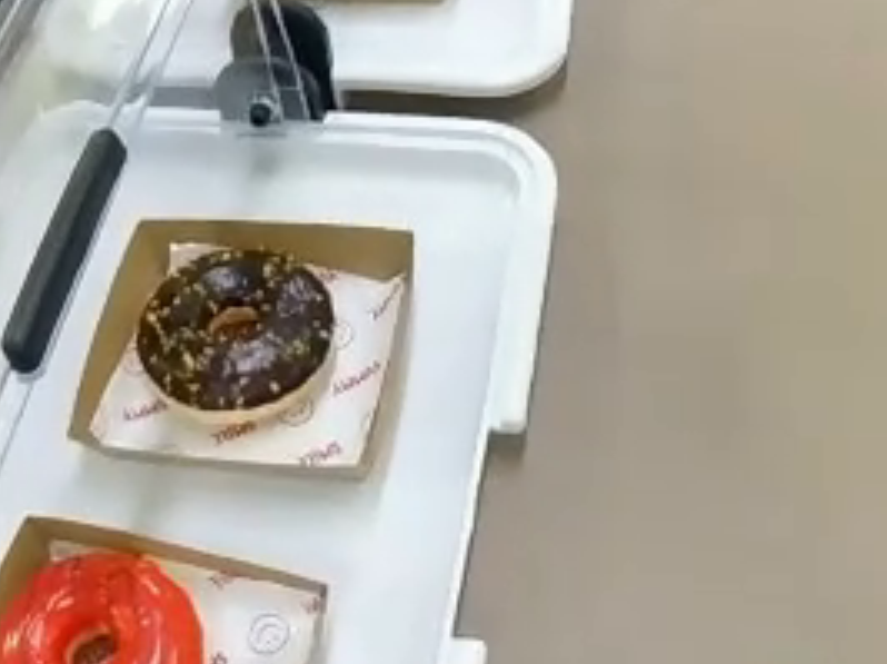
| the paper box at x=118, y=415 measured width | 14.7 centimeters |
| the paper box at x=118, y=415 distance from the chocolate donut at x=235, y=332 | 7.0 centimeters |
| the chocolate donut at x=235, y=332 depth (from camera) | 55.6 centimeters |
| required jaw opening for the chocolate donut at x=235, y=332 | 9.1 centimeters |
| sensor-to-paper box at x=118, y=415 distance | 57.1 centimeters |
